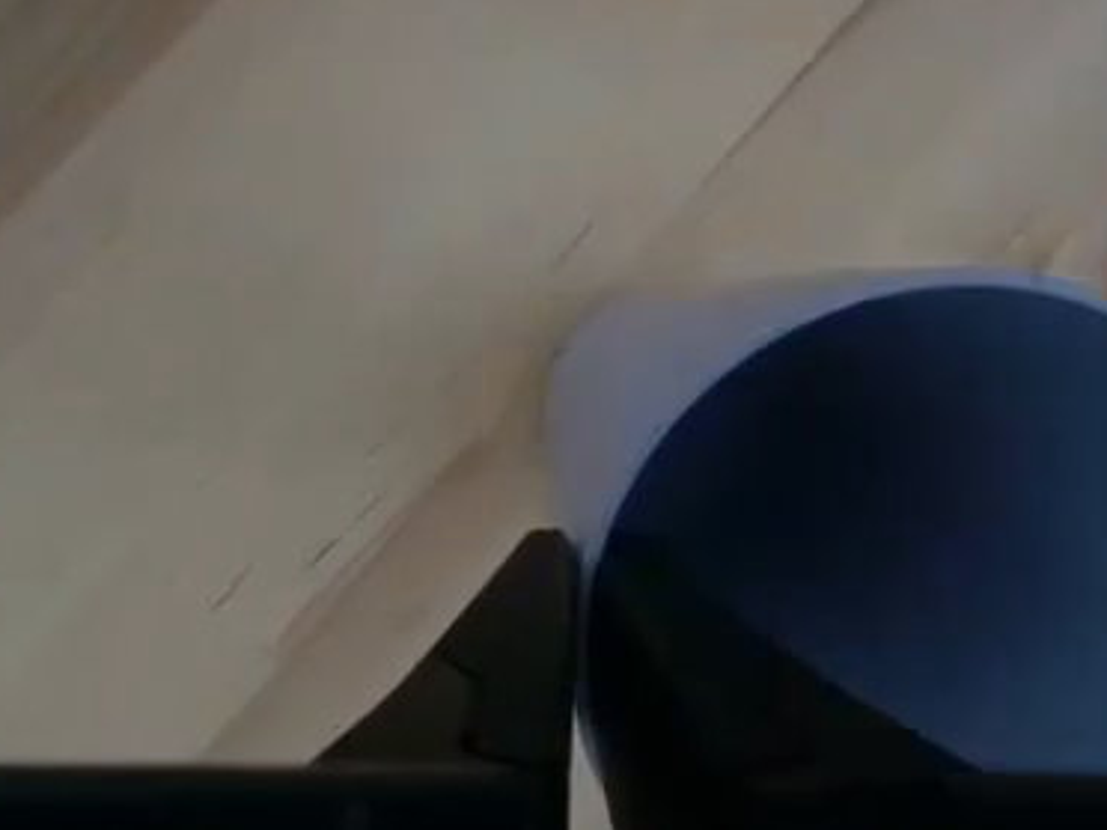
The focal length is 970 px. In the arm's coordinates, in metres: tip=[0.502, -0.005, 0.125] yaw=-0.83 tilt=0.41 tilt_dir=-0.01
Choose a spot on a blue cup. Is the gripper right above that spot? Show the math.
Blue cup: pixel (935, 462)
Where the gripper would land: (384, 468)
Offset right in the picture ≈ 0.067 m
Offset up in the picture ≈ 0.010 m
Picture right, in the arm's axes = (cos(yaw), sin(yaw)) = (cos(-0.83), sin(-0.83)) = (0.675, -0.738)
Picture up, in the arm's axes = (-sin(yaw), cos(yaw)) = (0.738, 0.675)
Move = offset right × picture right + offset up × picture up = 0.067 × (0.675, -0.738) + 0.010 × (0.738, 0.675) = (0.053, -0.043) m
Target = tip + move = (0.502, -0.005) + (0.053, -0.043) = (0.555, -0.048) m
Length of the move = √(0.053² + (-0.043)²) = 0.068 m
Lined up (within 0.02 m)? 0.068 ≥ 0.02, so no
